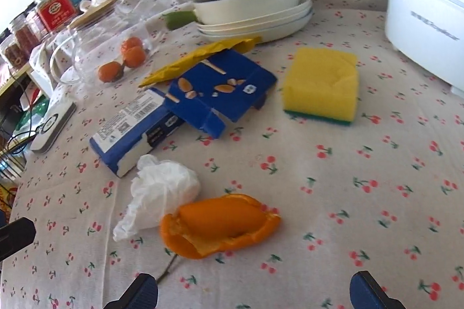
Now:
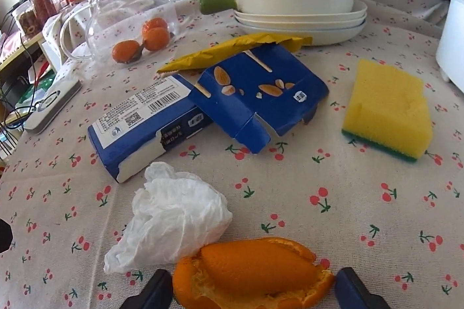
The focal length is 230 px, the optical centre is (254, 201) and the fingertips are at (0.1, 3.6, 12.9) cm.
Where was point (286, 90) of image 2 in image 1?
[238, 86]
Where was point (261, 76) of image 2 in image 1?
[216, 79]
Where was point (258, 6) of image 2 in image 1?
[214, 17]
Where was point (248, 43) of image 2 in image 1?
[204, 54]
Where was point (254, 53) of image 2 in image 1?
[210, 60]
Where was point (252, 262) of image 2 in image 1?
[213, 210]
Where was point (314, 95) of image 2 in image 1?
[263, 86]
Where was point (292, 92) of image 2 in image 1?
[243, 87]
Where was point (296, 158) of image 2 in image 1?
[250, 137]
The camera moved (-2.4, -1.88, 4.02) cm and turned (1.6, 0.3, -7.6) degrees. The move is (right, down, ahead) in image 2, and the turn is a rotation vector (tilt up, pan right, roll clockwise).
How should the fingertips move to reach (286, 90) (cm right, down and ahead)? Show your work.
In image 1: (238, 86)
Lens distortion: too large to triangulate
Estimated depth ≈ 14.2 cm
Right of the camera ≈ 2.2 cm
Down from the camera ≈ -7.5 cm
Offset = (right, down, depth) - fingertips = (2.2, -7.5, 14.2) - (0.1, 3.6, 12.9) = (2.1, -11.1, 1.3) cm
Would closing now pinch that exact spot? no
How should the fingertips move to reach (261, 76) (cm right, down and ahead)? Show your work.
In image 1: (216, 79)
Lens distortion: too large to triangulate
Estimated depth ≈ 13.9 cm
Right of the camera ≈ 0.5 cm
Down from the camera ≈ -8.4 cm
Offset = (right, down, depth) - fingertips = (0.5, -8.4, 13.9) - (0.1, 3.6, 12.9) = (0.4, -12.0, 1.0) cm
Would closing now pinch that exact spot? no
